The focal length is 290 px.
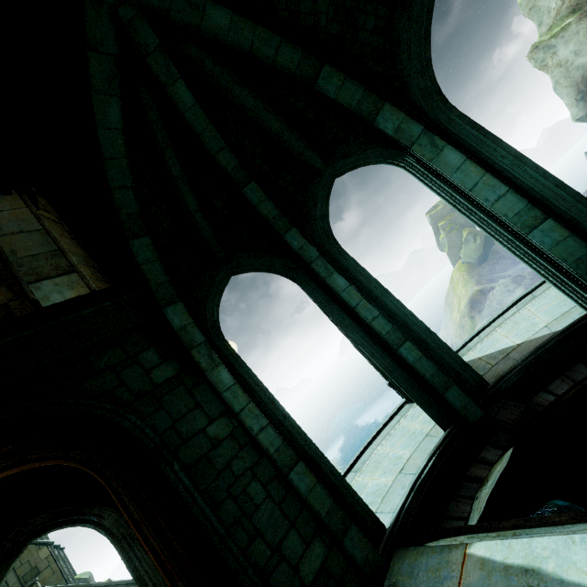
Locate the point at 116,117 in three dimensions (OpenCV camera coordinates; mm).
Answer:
(-2679, -2651, 4430)

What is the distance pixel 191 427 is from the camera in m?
4.54

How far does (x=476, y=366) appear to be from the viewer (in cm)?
754

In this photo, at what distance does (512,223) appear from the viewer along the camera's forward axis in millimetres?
5223

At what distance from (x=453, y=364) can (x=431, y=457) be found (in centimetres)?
188

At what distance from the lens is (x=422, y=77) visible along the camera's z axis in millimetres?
5336

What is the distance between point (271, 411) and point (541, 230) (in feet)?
18.7

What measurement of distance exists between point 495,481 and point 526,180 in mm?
5041

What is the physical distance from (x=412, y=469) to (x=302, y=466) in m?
2.66

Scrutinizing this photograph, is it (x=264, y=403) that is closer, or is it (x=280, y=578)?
(x=280, y=578)

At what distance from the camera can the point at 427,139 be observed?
5457 millimetres

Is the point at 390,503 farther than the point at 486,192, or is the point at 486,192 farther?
the point at 390,503

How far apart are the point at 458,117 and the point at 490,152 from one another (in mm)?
870

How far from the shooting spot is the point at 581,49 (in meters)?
32.2

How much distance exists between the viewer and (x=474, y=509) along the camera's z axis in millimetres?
4602

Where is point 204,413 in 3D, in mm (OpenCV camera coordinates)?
(-1438, 1945, 4770)

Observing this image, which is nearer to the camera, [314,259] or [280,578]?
[280,578]

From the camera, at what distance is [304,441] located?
17.8ft

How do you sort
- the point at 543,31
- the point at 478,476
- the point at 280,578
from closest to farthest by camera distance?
the point at 280,578, the point at 478,476, the point at 543,31

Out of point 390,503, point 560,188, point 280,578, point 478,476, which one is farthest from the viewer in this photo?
point 390,503

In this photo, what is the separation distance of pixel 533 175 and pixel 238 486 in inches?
273

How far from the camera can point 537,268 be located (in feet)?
18.3

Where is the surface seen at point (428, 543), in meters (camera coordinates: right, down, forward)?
(2.05, 3.79, 4.45)
